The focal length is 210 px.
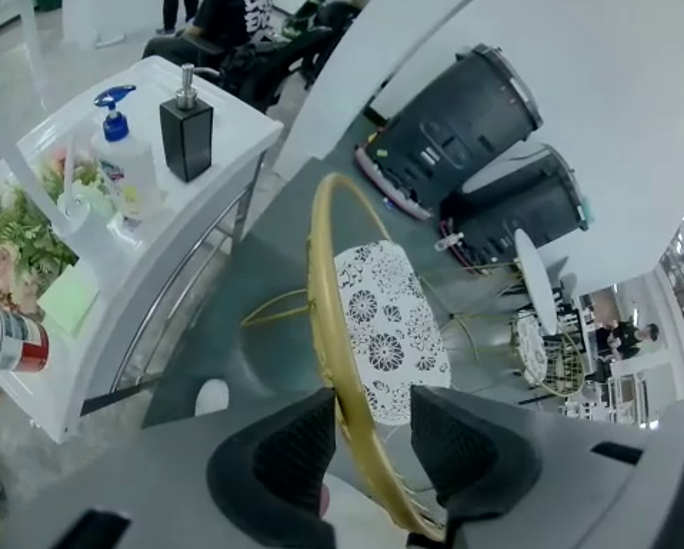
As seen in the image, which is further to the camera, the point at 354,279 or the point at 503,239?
the point at 503,239

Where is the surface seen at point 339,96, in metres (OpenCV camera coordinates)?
(-0.038, -0.838, 0.859)

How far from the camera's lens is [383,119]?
5.366 feet

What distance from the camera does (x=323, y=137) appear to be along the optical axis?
1068 millimetres

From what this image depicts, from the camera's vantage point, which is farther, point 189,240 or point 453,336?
point 453,336

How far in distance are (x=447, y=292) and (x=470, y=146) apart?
95.6 centimetres

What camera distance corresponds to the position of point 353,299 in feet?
1.398

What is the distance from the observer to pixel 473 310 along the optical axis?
1.512 metres

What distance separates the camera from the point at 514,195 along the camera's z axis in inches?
44.75

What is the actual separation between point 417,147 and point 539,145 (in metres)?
1.135

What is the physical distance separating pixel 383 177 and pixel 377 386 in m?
1.238

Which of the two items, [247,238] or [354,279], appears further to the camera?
[247,238]

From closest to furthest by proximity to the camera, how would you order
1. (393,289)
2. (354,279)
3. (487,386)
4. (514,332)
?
(354,279), (393,289), (514,332), (487,386)

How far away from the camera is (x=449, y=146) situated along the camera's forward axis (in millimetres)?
995

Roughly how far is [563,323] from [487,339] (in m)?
1.327

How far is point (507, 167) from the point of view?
126.0 cm

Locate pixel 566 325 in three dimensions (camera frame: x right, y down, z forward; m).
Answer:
(2.536, 0.588, 1.655)

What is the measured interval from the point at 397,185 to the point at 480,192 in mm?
727

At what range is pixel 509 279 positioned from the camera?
6.574 ft

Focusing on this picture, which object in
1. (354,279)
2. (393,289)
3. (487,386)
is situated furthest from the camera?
(487,386)

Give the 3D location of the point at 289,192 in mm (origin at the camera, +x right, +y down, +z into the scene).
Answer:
(-265, -402, 1030)

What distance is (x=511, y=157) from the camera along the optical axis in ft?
4.249

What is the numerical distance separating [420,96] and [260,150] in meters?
1.032
